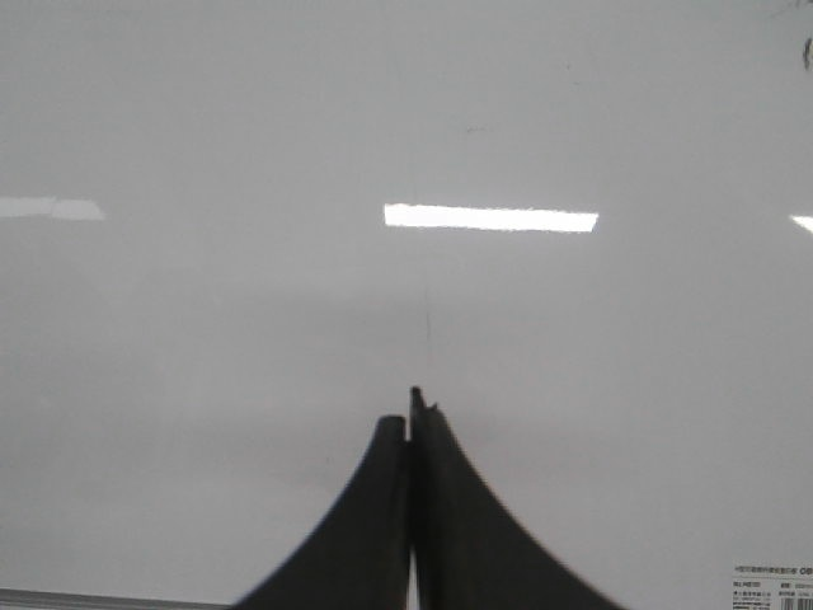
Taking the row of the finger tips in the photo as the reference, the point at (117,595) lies below it.
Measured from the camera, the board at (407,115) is 30.7 cm away.
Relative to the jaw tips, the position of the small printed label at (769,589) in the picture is lower.
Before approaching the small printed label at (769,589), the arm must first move 16.8 cm to the right and 16.3 cm down.
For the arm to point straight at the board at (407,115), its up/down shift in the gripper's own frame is 4.4 cm up.
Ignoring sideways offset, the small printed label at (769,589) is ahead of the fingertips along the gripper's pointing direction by 13.0 cm.
